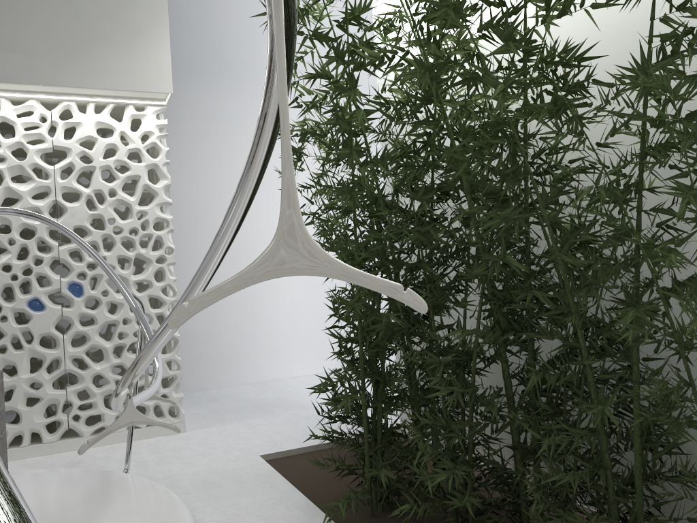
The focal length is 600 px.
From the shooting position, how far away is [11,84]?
5.05m

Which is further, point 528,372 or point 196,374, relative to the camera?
point 196,374

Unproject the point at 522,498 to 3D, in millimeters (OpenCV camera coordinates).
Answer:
(885, 1207, 3071)

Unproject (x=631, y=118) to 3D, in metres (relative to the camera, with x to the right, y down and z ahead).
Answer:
(0.87, -0.44, 1.85)

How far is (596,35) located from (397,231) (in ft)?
4.80

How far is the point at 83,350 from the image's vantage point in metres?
5.38

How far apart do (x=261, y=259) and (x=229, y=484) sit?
11.8 feet

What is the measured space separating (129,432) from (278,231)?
3938 mm

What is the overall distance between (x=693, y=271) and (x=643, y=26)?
1.19 m

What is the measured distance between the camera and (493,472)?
3.24 meters

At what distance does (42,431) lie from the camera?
522cm

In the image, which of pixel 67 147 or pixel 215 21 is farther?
pixel 215 21

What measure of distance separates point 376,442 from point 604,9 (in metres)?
2.71

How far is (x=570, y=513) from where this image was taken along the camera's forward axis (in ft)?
8.81

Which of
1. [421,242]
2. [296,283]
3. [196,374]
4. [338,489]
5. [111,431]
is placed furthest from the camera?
[296,283]

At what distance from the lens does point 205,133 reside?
8.20 meters

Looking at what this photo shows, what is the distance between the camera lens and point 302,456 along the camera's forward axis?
4.85 m

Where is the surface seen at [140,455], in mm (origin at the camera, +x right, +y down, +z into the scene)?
(-1733, 1614, 5030)

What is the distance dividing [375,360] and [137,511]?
1.57 metres

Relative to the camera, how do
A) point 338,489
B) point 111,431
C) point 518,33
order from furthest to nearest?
1. point 338,489
2. point 518,33
3. point 111,431

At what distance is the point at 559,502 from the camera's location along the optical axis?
274 cm

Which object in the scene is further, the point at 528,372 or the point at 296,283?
the point at 296,283

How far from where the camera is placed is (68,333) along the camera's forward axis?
5.35m
